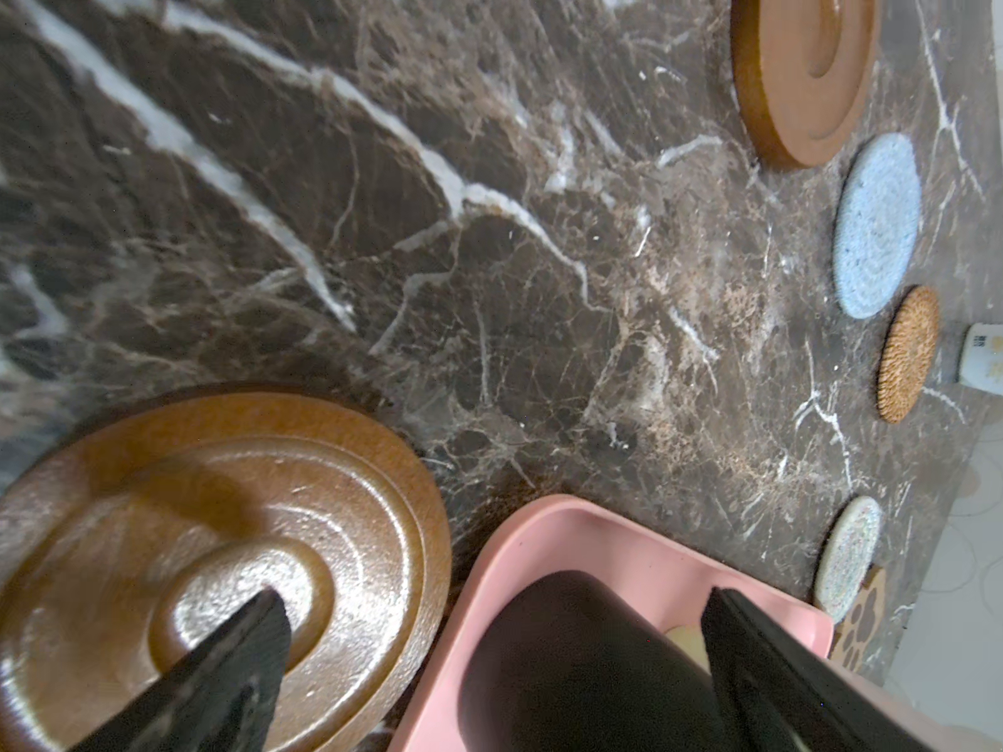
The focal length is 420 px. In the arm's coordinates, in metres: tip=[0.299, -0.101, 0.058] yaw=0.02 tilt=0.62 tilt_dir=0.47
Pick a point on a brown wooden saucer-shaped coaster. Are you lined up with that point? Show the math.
Brown wooden saucer-shaped coaster: at (231, 494)
Going straight down, the gripper lands at: (425, 530)
Error right in the picture ≈ -0.048 m
Error up in the picture ≈ 0.023 m
Picture right, in the arm's axes = (cos(yaw), sin(yaw)) = (cos(0.02), sin(0.02)) = (1.000, 0.020)
Picture up, in the arm's axes = (-sin(yaw), cos(yaw)) = (-0.020, 1.000)
Move = error right × picture right + error up × picture up = -0.048 × (1.000, 0.020) + 0.023 × (-0.020, 1.000) = (-0.048, 0.022) m
Target = tip + move = (0.299, -0.101) + (-0.048, 0.022) = (0.251, -0.079) m
Length of the move = √((-0.048)² + 0.022²) = 0.053 m
Lined up (within 0.02 m)? 0.053 ≥ 0.02, so no
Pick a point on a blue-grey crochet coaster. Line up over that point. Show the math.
Blue-grey crochet coaster: at (883, 192)
Going straight down, the gripper lands at: (425, 530)
Error right in the picture ≈ 0.300 m
Error up in the picture ≈ 0.117 m
Picture right, in the arm's axes = (cos(yaw), sin(yaw)) = (cos(0.02), sin(0.02)) = (1.000, 0.020)
Picture up, in the arm's axes = (-sin(yaw), cos(yaw)) = (-0.020, 1.000)
Move = error right × picture right + error up × picture up = 0.300 × (1.000, 0.020) + 0.117 × (-0.020, 1.000) = (0.298, 0.123) m
Target = tip + move = (0.299, -0.101) + (0.298, 0.123) = (0.597, 0.022) m
Length of the move = √(0.298² + 0.123²) = 0.322 m
Lined up before the move (within 0.02 m)? 0.322 ≥ 0.02, so no
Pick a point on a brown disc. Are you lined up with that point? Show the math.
Brown disc: at (908, 353)
Going straight down, the gripper lands at: (425, 530)
Error right in the picture ≈ 0.415 m
Error up in the picture ≈ 0.014 m
Picture right, in the arm's axes = (cos(yaw), sin(yaw)) = (cos(0.02), sin(0.02)) = (1.000, 0.020)
Picture up, in the arm's axes = (-sin(yaw), cos(yaw)) = (-0.020, 1.000)
Move = error right × picture right + error up × picture up = 0.415 × (1.000, 0.020) + 0.014 × (-0.020, 1.000) = (0.415, 0.022) m
Target = tip + move = (0.299, -0.101) + (0.415, 0.022) = (0.714, -0.079) m
Length of the move = √(0.415² + 0.022²) = 0.416 m
Lined up (within 0.02 m)? 0.416 ≥ 0.02, so no
